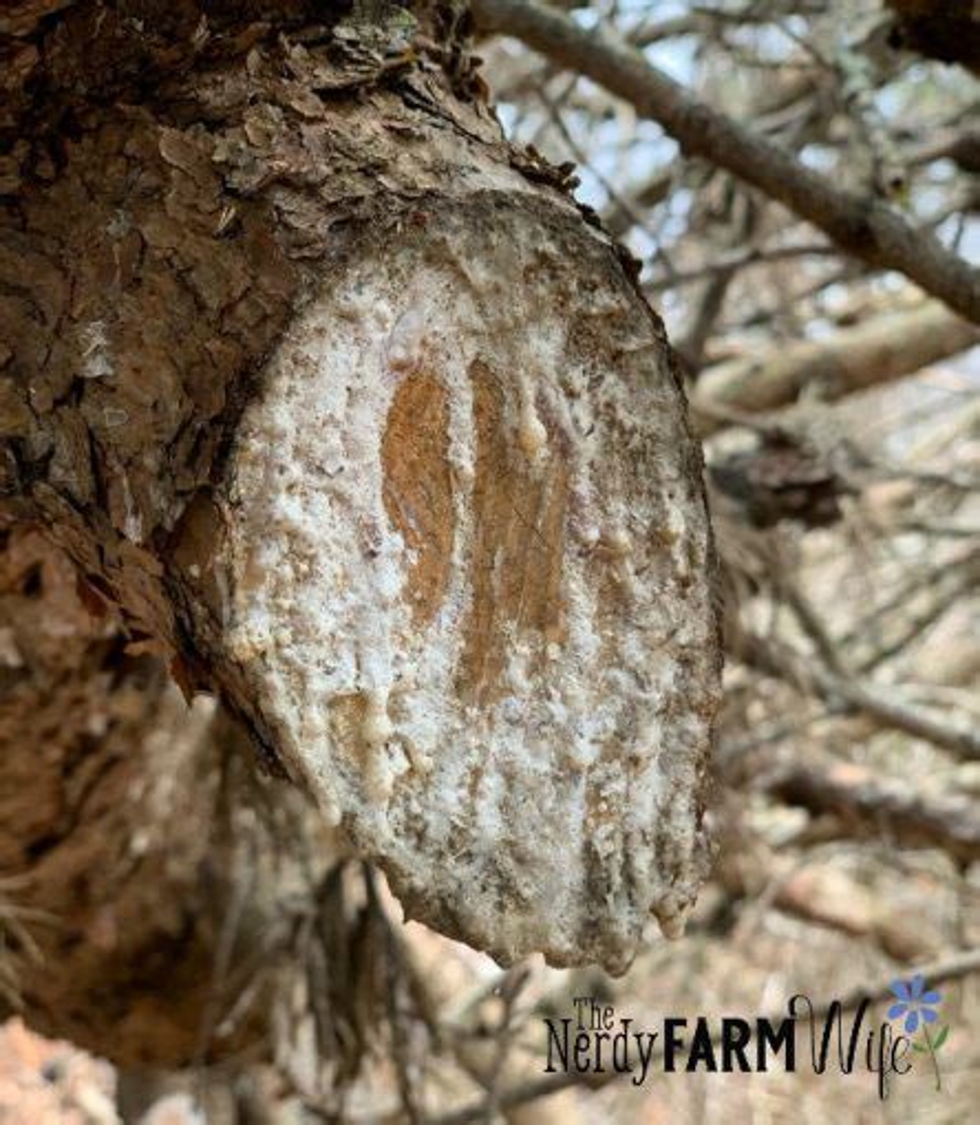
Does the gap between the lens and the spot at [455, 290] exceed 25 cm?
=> Yep
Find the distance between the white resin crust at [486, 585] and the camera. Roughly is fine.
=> From where the picture was taken, the white resin crust at [486, 585] is about 32 cm away.
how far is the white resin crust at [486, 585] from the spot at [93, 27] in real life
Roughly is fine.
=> The 3D distance between the spot at [93, 27] and the white resin crust at [486, 585] comes to 11 cm.
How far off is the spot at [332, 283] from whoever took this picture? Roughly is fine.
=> In camera coordinates, the spot at [332, 283] has a depth of 31 cm.
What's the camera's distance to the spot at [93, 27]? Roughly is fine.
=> The spot at [93, 27] appears at a camera distance of 33 cm.
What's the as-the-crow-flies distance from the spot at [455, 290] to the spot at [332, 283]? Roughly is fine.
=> A straight line from the spot at [455, 290] to the spot at [332, 283] would be 2 cm long.
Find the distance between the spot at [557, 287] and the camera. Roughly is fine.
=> In camera coordinates, the spot at [557, 287] has a depth of 32 cm.
